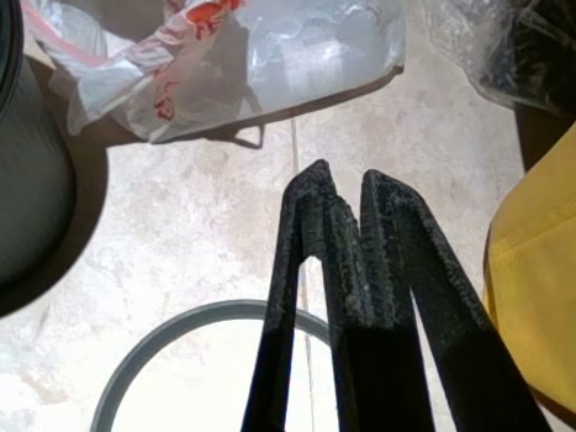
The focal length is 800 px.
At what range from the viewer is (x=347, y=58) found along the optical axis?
717mm

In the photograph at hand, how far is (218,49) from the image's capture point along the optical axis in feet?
2.117

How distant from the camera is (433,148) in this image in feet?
2.475

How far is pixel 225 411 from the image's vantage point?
67.7 cm

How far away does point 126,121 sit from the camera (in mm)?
721

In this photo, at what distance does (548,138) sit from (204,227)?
33.9 centimetres

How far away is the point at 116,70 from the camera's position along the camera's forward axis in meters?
0.632

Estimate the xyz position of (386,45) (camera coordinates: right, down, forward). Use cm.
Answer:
(9.0, -15.6, 72.8)

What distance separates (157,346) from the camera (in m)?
0.689

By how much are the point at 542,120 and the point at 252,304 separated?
12.99 inches

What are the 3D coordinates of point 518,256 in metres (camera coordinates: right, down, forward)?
(0.188, 0.033, 0.645)

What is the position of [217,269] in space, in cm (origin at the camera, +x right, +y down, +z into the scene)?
(-6.4, 4.9, 71.4)

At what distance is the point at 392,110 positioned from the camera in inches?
30.16

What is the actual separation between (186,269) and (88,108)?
0.165 meters

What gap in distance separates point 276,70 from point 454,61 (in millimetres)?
189

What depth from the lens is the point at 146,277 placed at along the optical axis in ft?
2.336

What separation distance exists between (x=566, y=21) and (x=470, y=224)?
20.4 cm

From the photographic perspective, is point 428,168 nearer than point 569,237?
No

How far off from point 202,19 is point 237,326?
28.2 centimetres

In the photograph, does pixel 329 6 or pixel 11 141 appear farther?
pixel 329 6

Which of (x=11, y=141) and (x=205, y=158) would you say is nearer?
(x=11, y=141)
